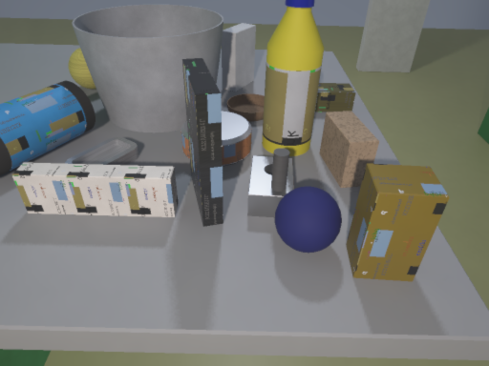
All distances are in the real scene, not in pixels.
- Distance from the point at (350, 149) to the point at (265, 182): 94 mm
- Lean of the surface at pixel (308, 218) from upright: 42 degrees
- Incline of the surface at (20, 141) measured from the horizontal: 81 degrees
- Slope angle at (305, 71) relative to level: 90 degrees
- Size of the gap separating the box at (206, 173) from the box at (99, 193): 19 mm
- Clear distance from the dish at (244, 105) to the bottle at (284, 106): 37 mm
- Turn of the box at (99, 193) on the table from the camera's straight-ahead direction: 90 degrees
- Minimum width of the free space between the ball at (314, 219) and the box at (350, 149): 70 mm
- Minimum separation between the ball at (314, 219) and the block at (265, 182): 5 mm
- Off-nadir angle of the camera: 54 degrees
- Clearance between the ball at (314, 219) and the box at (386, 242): 9 mm
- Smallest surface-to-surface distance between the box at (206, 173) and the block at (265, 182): 26 mm
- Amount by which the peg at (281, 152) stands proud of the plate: 40 mm
